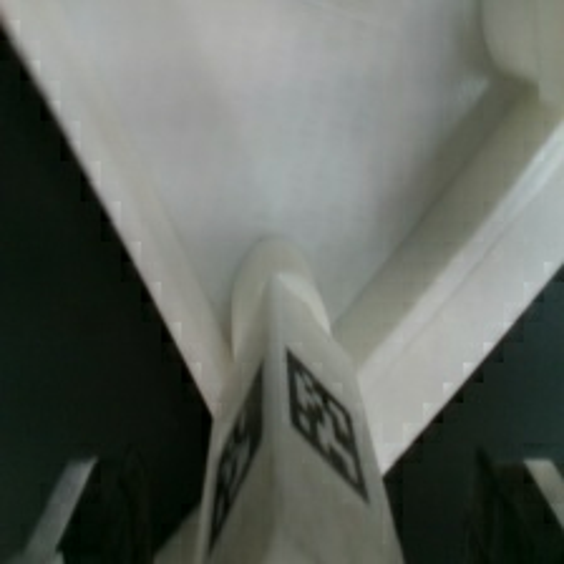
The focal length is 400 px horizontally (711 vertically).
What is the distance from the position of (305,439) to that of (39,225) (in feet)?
0.36

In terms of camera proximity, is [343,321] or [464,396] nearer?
[343,321]

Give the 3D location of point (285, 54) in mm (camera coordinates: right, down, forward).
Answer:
(0, -44, 140)

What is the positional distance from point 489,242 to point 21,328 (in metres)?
0.17

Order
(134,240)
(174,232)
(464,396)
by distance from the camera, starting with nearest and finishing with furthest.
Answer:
(134,240) < (174,232) < (464,396)

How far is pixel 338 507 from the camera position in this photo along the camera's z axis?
0.246 ft

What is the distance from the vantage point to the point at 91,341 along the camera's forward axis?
0.489 ft

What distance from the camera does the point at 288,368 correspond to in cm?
9.1

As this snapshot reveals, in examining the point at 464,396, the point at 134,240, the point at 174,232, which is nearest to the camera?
the point at 134,240

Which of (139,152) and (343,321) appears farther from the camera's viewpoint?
(343,321)

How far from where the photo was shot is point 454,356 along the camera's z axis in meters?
0.14

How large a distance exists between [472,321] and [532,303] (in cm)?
5.9

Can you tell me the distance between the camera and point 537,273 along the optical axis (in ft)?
0.47

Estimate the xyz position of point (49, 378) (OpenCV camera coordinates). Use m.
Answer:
(-0.088, 0.021, 0.149)

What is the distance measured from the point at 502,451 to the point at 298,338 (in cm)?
13.9

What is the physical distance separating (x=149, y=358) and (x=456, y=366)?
11.5 cm

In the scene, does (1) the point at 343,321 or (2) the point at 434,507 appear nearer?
(1) the point at 343,321

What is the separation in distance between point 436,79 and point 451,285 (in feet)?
0.15

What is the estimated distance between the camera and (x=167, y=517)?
0.17 meters

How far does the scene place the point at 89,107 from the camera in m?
0.11

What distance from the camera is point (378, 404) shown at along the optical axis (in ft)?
0.47

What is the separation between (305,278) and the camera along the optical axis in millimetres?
136

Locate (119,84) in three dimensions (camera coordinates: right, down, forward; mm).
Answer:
(-55, -36, 132)
